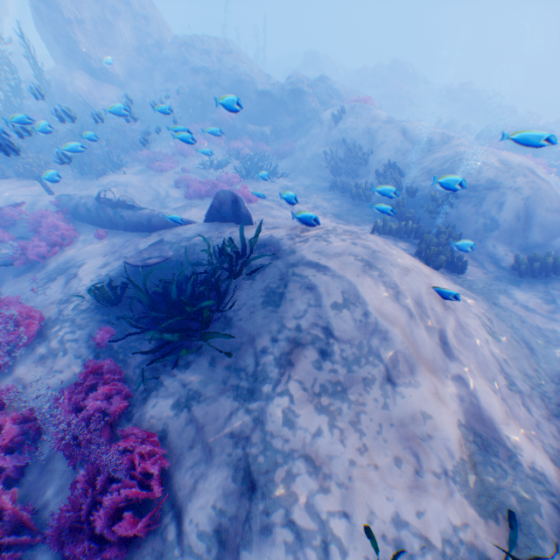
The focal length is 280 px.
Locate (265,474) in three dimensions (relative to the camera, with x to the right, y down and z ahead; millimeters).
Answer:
(-170, 2294, 3299)

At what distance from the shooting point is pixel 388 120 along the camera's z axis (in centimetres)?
1554

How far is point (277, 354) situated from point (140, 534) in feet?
8.25

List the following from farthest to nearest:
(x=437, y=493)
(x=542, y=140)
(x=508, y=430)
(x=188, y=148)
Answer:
(x=188, y=148) → (x=542, y=140) → (x=508, y=430) → (x=437, y=493)

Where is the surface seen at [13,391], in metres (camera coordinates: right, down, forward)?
(-4.54, 1.90, 4.77)

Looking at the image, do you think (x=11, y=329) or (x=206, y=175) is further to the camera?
(x=206, y=175)

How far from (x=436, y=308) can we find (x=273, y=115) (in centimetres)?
1886

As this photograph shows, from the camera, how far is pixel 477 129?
2825 cm

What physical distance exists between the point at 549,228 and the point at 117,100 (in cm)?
2556

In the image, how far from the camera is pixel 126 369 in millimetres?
4816

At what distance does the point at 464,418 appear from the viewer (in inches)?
152

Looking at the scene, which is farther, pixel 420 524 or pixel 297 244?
pixel 297 244

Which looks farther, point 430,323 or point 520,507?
point 430,323

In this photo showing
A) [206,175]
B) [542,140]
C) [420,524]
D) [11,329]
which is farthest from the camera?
[206,175]

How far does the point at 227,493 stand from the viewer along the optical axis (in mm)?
3246

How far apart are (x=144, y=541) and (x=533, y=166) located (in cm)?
1504

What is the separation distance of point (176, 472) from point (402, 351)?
11.3ft

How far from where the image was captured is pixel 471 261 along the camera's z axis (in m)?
8.88

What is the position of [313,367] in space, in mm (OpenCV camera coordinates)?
(471, 1230, 3918)

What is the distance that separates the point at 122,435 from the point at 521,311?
892 cm

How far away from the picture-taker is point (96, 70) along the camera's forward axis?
19.1m

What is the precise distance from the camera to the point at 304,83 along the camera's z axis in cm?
2011

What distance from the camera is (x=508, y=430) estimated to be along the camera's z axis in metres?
4.06
